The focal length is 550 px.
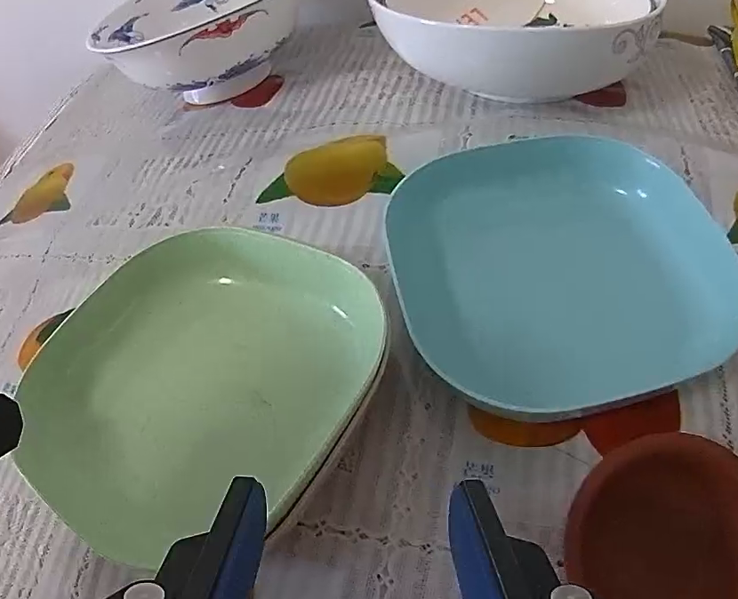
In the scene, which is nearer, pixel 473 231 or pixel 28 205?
pixel 473 231

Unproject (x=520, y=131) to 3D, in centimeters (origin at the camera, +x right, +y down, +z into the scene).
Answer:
(8.6, -9.7, 29.6)

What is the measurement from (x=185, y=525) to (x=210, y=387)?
0.06 metres

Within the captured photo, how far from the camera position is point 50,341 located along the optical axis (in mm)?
212

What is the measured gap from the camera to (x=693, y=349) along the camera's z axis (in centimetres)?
18.8

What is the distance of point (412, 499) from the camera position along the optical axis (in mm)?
183

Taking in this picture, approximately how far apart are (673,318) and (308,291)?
0.15m

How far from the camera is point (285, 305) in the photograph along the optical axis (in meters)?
0.23

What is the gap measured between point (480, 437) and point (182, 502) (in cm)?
11.3

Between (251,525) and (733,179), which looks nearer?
(251,525)

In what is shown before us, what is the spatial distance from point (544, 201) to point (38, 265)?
30.5cm

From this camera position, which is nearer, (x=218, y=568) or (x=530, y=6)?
(x=218, y=568)

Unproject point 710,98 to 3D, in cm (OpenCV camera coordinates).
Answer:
(23.3, -14.4, 30.6)

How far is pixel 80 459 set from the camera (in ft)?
0.64

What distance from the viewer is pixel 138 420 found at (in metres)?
0.21

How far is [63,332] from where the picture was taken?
0.22 meters

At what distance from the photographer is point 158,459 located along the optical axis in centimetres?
19.8

